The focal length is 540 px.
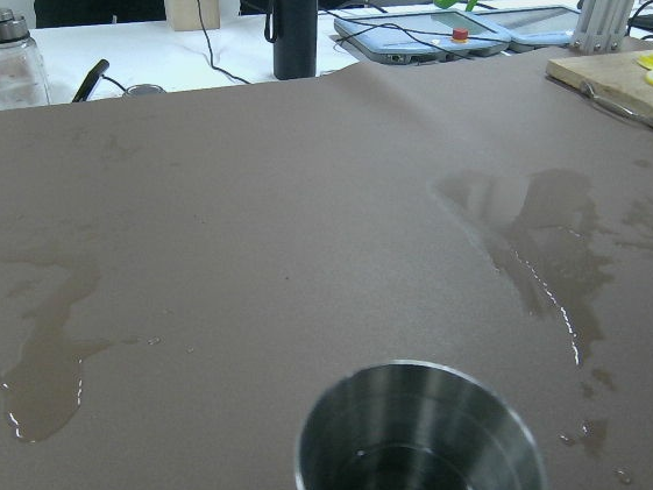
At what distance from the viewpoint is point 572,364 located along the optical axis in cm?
27.9

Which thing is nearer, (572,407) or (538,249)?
(572,407)

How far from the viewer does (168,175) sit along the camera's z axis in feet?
1.38

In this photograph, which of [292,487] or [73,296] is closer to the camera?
[292,487]

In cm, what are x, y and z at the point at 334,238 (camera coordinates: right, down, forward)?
(0.5, -0.5, 36.2)

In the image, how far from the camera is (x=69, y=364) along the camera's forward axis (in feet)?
0.87

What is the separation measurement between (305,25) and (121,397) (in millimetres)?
728

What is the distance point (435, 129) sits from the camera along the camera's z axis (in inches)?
20.09

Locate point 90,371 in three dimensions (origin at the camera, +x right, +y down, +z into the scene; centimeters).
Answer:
(-11.5, 6.2, 26.3)

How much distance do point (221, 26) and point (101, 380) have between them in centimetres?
103.0

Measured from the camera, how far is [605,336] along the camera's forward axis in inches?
11.69

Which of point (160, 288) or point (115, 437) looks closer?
point (115, 437)

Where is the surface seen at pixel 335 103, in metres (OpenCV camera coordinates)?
(0.009, -0.144, 0.552)

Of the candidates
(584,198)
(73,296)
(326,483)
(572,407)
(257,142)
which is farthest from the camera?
(257,142)

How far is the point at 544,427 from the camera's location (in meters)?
0.25

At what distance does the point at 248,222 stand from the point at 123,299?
3.96 inches

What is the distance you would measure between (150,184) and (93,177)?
45 millimetres

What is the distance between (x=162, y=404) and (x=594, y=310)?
24.4 cm

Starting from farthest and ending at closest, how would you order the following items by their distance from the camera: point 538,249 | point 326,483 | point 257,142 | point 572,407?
point 257,142 → point 538,249 → point 572,407 → point 326,483

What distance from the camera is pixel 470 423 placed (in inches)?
4.60

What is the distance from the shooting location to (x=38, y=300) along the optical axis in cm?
30.2

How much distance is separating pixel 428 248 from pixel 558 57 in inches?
19.48

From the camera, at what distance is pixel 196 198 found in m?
0.40
